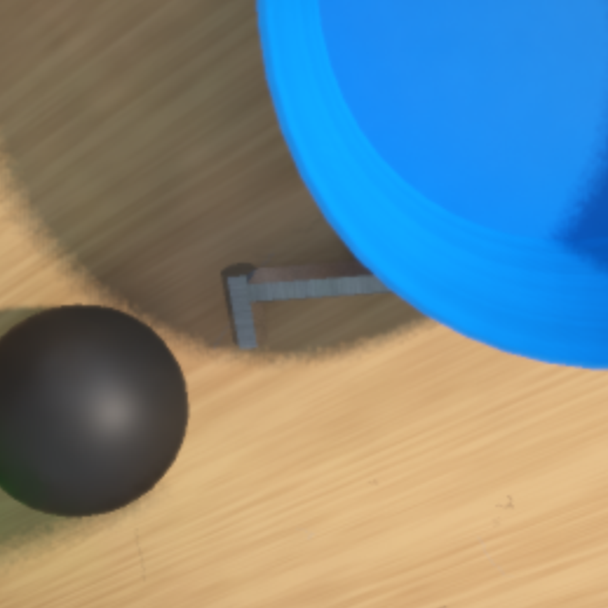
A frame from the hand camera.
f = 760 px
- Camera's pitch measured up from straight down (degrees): 27°
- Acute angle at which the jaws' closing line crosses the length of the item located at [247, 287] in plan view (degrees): 4°
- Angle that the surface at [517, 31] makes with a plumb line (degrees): 90°
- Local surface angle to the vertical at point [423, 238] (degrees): 8°
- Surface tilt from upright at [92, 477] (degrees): 67°
